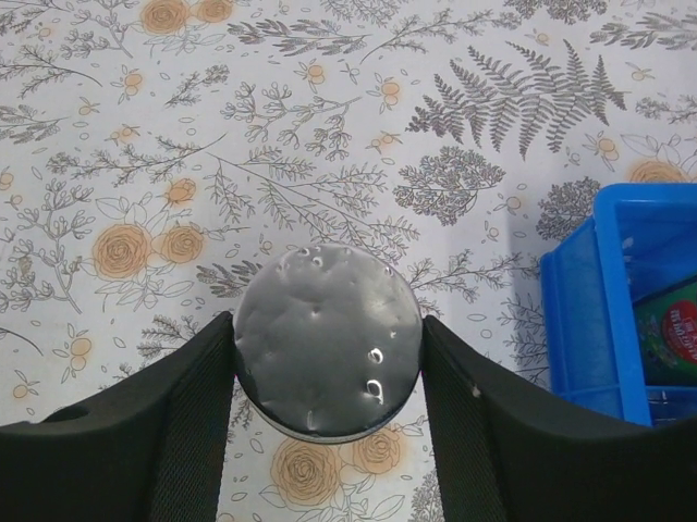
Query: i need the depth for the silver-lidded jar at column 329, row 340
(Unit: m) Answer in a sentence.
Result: Relative to the camera, the silver-lidded jar at column 329, row 340 sits at a depth of 0.13 metres.
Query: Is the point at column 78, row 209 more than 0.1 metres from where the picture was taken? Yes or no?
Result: Yes.
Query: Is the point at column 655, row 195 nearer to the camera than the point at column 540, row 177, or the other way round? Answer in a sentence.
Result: Depth-wise, of the point at column 540, row 177 and the point at column 655, row 195, the nearer is the point at column 655, row 195.
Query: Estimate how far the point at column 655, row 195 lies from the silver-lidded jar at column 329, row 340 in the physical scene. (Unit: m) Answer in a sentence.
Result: distance from the silver-lidded jar at column 329, row 340 to the point at column 655, row 195 is roughly 0.18 metres
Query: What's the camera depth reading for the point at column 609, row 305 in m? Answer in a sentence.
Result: The point at column 609, row 305 sits 0.20 metres from the camera.
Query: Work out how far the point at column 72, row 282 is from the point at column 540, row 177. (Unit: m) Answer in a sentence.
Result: In the real scene, the point at column 72, row 282 and the point at column 540, row 177 are separated by 0.32 metres, point to point.
